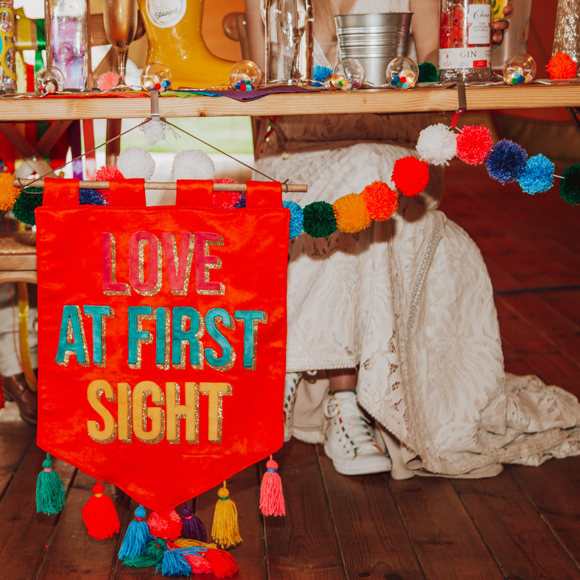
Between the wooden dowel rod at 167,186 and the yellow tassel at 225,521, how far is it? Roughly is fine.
Approx. 2 ft
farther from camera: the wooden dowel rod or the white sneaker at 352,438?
The white sneaker
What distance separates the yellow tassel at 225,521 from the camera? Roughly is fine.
Approx. 7 ft
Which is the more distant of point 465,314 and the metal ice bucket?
Point 465,314
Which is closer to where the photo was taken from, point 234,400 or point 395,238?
Point 234,400
